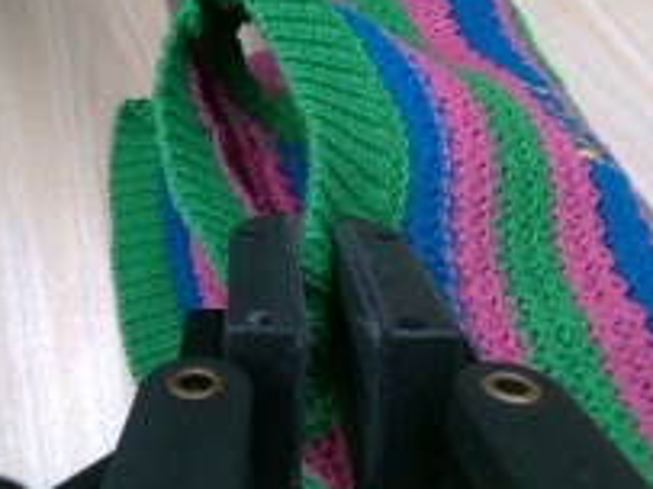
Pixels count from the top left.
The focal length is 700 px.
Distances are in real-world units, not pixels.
A straight line from pixel (159, 423) to pixel (46, 43) would be 0.22 m long.
Of the two, pixel (484, 471) and pixel (46, 43), the one nearest the camera is pixel (484, 471).
The distance separating pixel (548, 20) and pixel (468, 368) is roughly 0.19 m.
